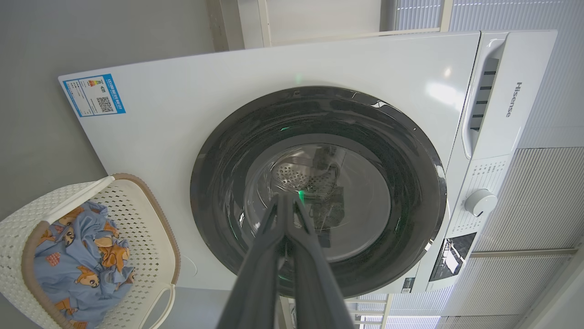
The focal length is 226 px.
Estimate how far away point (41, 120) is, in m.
0.348
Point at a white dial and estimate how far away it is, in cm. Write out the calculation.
Pixel: (479, 202)
Edge pixels: (470, 213), (491, 192)
Apparent span = √((491 - 470)² + (213 - 192)²) = 30 px
Physical span ≈ 5.0 cm
Depth = focal length × physical span / apparent span = 226 × 5.0 / 30 = 37.7 cm
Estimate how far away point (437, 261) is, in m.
0.485
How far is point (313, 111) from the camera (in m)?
0.325
